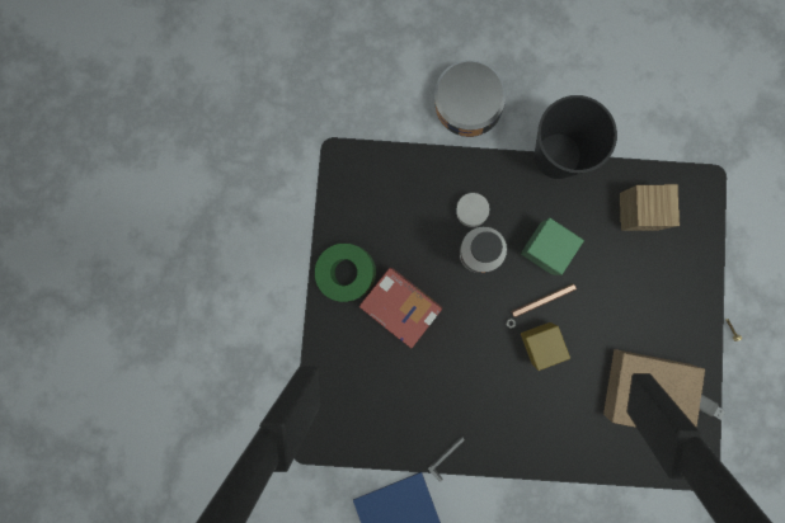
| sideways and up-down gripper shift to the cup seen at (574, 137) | right: 14 cm, then up: 9 cm |
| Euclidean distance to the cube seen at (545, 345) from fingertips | 34 cm |
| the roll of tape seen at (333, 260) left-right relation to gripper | left |
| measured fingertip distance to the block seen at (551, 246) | 34 cm |
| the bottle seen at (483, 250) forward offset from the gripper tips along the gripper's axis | 25 cm |
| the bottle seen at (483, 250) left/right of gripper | right |
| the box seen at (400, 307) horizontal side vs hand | left |
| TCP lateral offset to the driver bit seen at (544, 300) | right: 10 cm |
